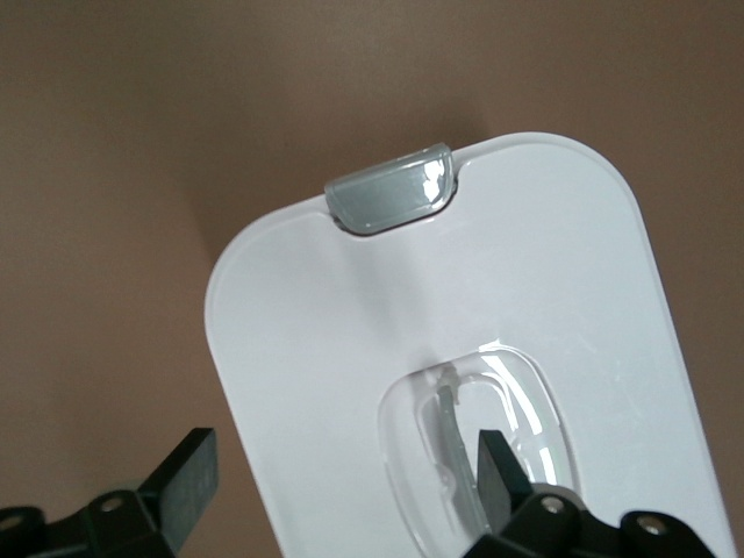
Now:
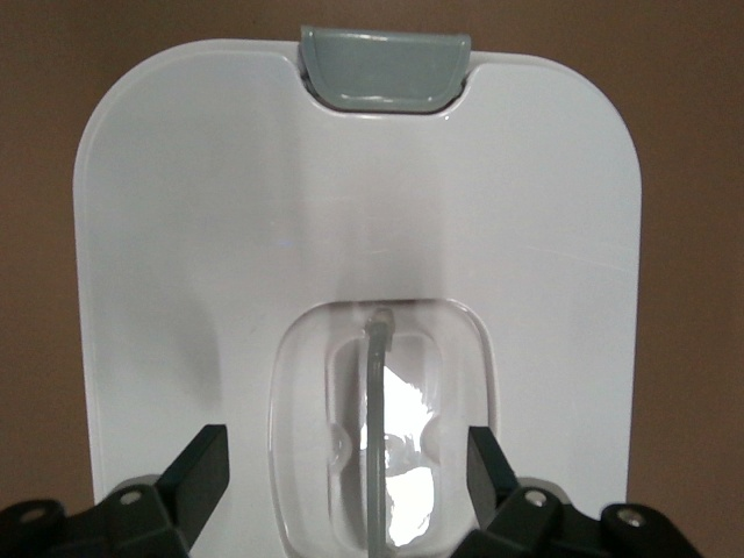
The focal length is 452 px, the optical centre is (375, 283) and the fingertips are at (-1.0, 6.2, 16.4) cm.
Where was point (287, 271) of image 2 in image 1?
[368, 361]
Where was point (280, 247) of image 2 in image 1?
[358, 345]
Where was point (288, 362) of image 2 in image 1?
[388, 425]
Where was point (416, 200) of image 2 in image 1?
[448, 280]
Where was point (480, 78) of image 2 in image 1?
[468, 172]
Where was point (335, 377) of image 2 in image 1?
[426, 428]
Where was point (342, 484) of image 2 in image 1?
[455, 507]
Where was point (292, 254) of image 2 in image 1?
[368, 347]
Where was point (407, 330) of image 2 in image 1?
[472, 379]
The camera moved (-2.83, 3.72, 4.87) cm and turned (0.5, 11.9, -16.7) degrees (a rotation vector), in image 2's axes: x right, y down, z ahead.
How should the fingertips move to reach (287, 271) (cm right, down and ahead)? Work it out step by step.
Match in image 1: (368, 361)
Lens distortion: small
Without the rotation = (368, 361) rotated by (-0.5, -11.9, 16.7) degrees = (250, 348)
Shift in y = 348 - 271 = 77 px
Pixels from centre = 348 - 283 = 65 px
Depth = (focal length × move down - pixels from centre × move ahead) / shift = (452 × 3.72 - 65 × 4.87) / 77 = (1681.44 - 316.55) / 77 = 1364.89 / 77 = 17.7 cm
Right of the camera = (x - centre x) × depth / focal length = (287 - 375) × 17.7 / 452 = -3.4 cm
Down from the camera = (y - centre y) × depth / focal length = (271 - 283) × 17.7 / 452 = -0.5 cm
Offset = (right, down, depth) - fingertips = (-3.4, -0.5, 17.7) - (-1.0, 6.2, 16.4) = (-2.4, -6.7, 1.3) cm
Is that point where the fingertips would close? no
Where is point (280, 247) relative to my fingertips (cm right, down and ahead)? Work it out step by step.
Match in image 1: (358, 345)
Lens distortion: small
Without the rotation = (358, 345) rotated by (-0.5, -11.9, 16.7) degrees = (245, 329)
Shift in y = 329 - 247 = 82 px
Pixels from centre = 329 - 283 = 46 px
Depth = (focal length × move down - pixels from centre × move ahead) / shift = (452 × 3.72 - 46 × 4.87) / 82 = (1681.44 - 224.02) / 82 = 1457.42 / 82 = 17.8 cm
Right of the camera = (x - centre x) × depth / focal length = (280 - 375) × 17.8 / 452 = -3.7 cm
Down from the camera = (y - centre y) × depth / focal length = (247 - 283) × 17.8 / 452 = -1.4 cm
Offset = (right, down, depth) - fingertips = (-3.7, -1.4, 17.8) - (-1.0, 6.2, 16.4) = (-2.7, -7.6, 1.4) cm
Is that point where the fingertips would close? no
